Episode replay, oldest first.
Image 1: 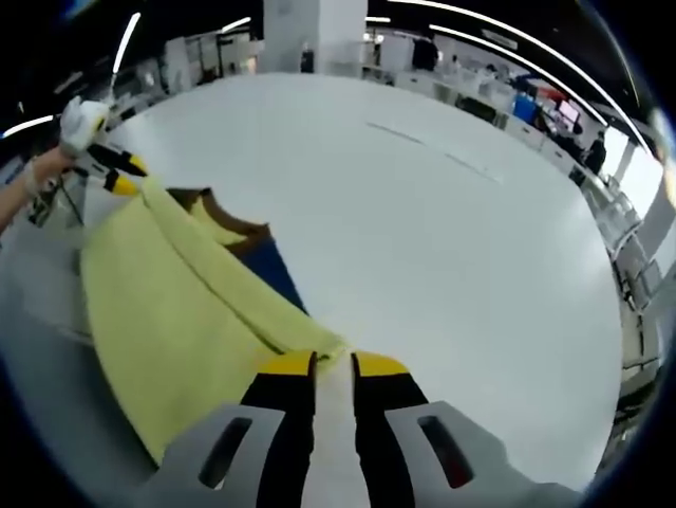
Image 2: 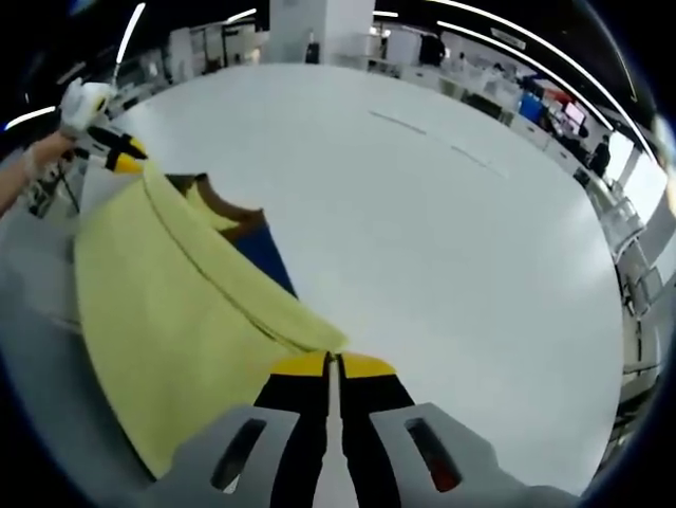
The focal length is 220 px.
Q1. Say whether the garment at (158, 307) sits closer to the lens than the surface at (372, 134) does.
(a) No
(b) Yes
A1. (b)

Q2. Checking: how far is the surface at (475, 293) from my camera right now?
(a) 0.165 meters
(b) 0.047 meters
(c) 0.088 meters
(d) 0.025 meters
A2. (a)

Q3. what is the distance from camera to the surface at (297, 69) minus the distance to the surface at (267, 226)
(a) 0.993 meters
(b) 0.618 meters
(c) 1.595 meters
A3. (b)

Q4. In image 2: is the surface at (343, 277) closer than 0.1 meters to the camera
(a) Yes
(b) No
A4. (b)

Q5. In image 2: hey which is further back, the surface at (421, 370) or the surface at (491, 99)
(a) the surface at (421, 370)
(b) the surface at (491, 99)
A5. (b)

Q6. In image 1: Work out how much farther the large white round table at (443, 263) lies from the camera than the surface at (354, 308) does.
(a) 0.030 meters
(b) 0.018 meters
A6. (a)

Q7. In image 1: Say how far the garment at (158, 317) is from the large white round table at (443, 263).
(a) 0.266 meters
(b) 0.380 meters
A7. (a)

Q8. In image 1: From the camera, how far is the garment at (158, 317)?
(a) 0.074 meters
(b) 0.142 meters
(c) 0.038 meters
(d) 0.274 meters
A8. (b)

